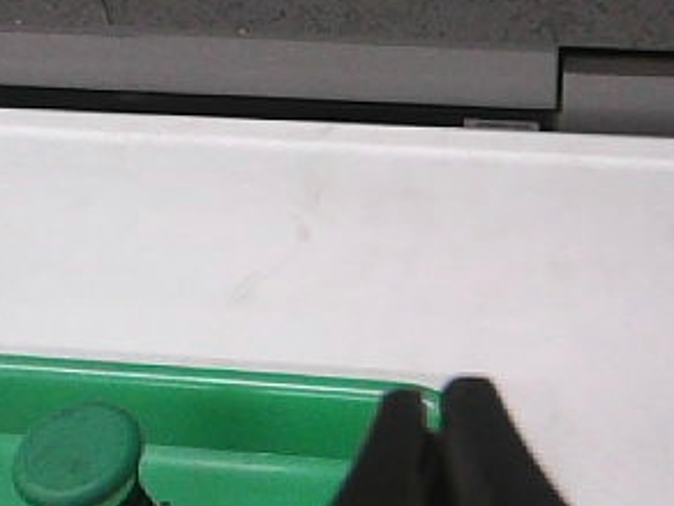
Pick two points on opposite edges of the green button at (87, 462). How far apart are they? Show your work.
True span ≈ 3.7 cm
Opposite edges: (15, 462), (137, 462)
Span in pixels = 137 − 15 = 122 px
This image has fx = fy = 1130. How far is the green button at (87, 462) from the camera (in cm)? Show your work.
Distance = focal length × true span / span in pixels = 1130 × 3.7 / 122 = 34.3 cm
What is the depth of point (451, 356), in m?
0.473
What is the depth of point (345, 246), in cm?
52.7
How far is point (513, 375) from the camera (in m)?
0.464
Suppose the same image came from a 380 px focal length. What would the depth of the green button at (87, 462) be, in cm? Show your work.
Distance = focal length × true span / span in pixels = 380 × 3.7 / 122 = 11.5 cm
